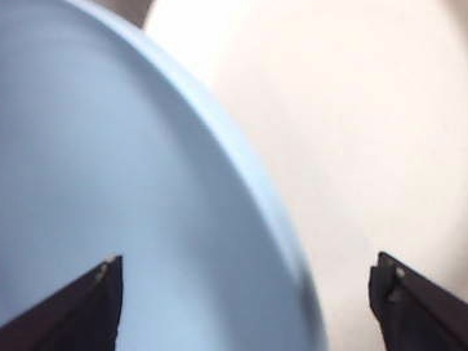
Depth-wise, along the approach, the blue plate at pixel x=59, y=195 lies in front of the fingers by 3.0 inches.
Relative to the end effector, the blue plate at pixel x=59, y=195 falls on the left.
